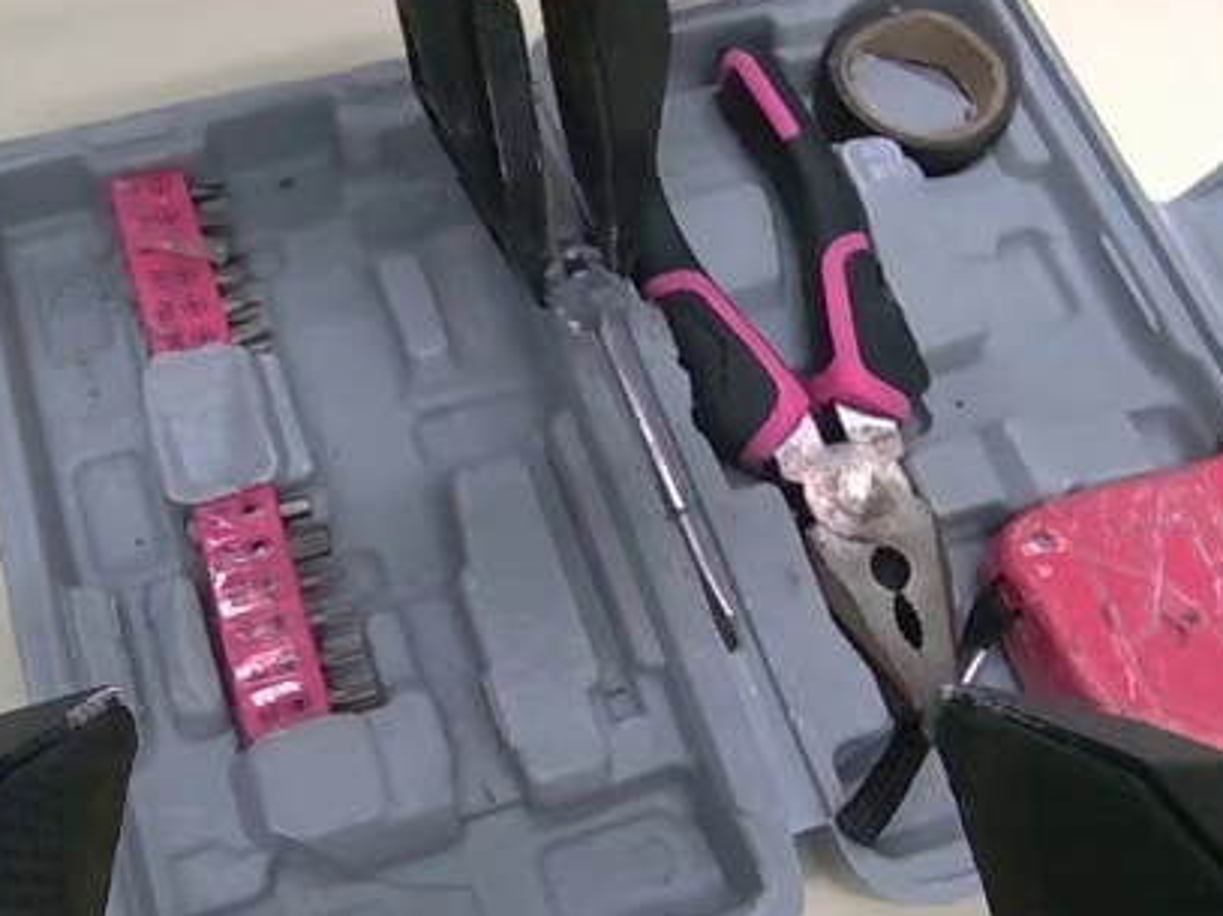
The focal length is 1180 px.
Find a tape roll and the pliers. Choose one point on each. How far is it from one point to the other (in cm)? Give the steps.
Tape roll: at (939, 40), depth: about 26.9 cm
Pliers: at (824, 430), depth: about 23.5 cm
Difference in the image plane: about 10.4 cm
Depth difference = 26.9 - 23.5 = 3.4 cm
Straight-line distance = sqrt(difference in the image plane^2 + depth difference^2) = sqrt(10.4^2 + 3.4^2) = 10.9 cm
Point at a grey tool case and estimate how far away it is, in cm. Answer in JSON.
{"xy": [371, 902], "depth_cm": 20.2}
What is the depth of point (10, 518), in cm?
21.9
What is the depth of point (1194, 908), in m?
0.068
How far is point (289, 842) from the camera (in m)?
0.201
